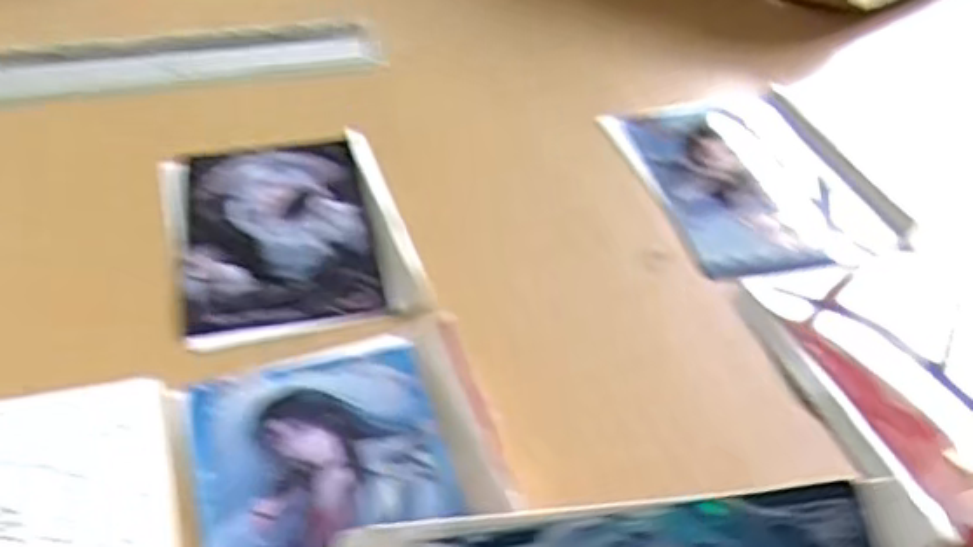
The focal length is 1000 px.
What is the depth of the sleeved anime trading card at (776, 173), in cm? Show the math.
Endpoints: (598, 117), (910, 249)
True span: about 21.5 cm
Span in the image = sqrt((910 - 598)^2 + (249 - 117)^2) = 339 px
Depth = focal length * true span / span in the image = 1000 * 21.5 / 339 = 63.4 cm
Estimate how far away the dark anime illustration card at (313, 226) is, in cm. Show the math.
Endpoints: (172, 268), (406, 226)
True span: about 13.8 cm
Span in the image = sqrt((406 - 172)^2 + (268 - 226)^2) = 238 px
Depth = focal length * true span / span in the image = 1000 * 13.8 / 238 = 58.0 cm
